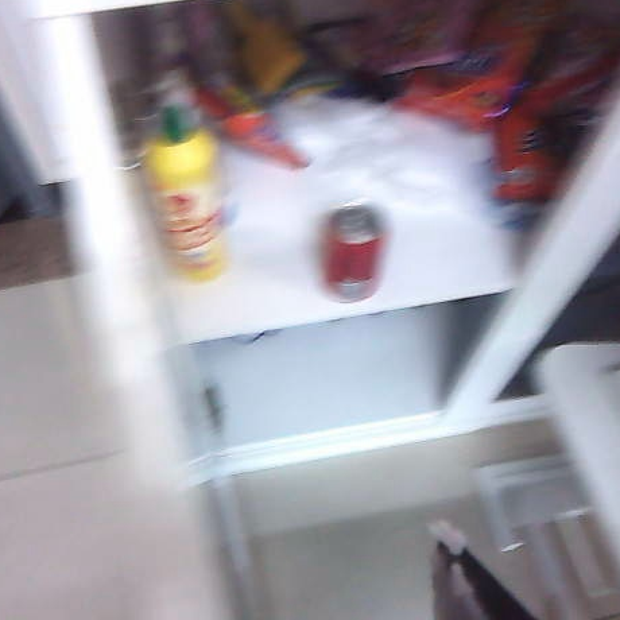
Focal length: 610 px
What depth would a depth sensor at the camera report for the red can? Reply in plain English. By my estimate, the red can is 60.6 centimeters from the camera.
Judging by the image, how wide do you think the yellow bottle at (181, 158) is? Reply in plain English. The estimated width of the yellow bottle at (181, 158) is 6.5 centimeters.
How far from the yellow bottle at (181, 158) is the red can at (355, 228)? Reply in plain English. The straight-line distance between the red can at (355, 228) and the yellow bottle at (181, 158) is 18.4 centimeters.
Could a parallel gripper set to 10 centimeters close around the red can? yes
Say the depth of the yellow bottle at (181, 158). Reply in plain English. The yellow bottle at (181, 158) has a depth from the camera of 54.6 centimeters.
